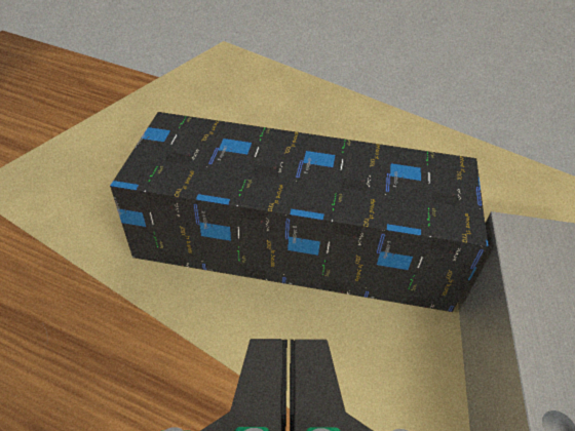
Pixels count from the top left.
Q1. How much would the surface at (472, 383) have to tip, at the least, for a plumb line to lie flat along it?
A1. 0 deg

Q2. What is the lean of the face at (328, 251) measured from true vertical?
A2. 0 deg

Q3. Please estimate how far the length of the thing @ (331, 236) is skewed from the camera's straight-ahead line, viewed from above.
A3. 82 deg

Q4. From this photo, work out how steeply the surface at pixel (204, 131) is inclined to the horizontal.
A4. 0 deg

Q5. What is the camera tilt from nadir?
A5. 45 deg

